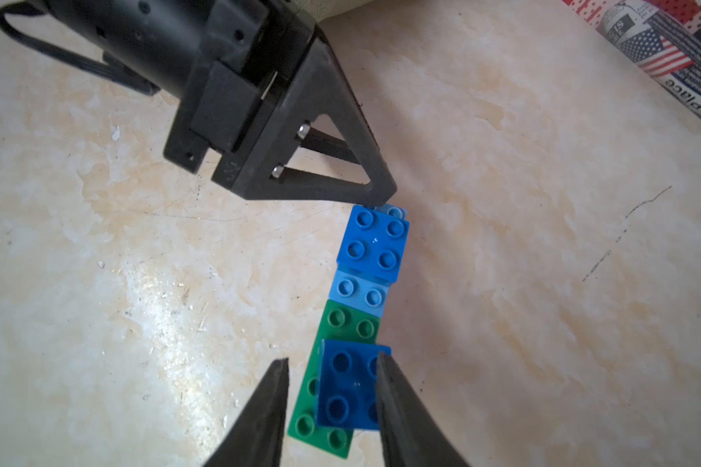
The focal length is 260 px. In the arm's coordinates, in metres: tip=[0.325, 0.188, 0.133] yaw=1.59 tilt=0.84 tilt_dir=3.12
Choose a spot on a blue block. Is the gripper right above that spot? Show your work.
Blue block: pixel (372, 243)
Where the gripper would land: (330, 375)
Gap right in the picture ≈ 0.022 m
Gap up in the picture ≈ 0.057 m
Picture right, in the arm's axes = (cos(yaw), sin(yaw)) = (cos(1.59), sin(1.59)) = (-0.019, 1.000)
Picture up, in the arm's axes = (-sin(yaw), cos(yaw)) = (-1.000, -0.019)
Move = gap right * picture right + gap up * picture up = 0.022 * (-0.019, 1.000) + 0.057 * (-1.000, -0.019) = (-0.057, 0.021) m
Goal = tip + move = (0.325, 0.188) + (-0.057, 0.021) = (0.268, 0.209) m
Length of the move = sqrt((-0.057)^2 + 0.021^2) = 0.061 m
Lined up (within 0.02 m)? 0.061 >= 0.02, so no
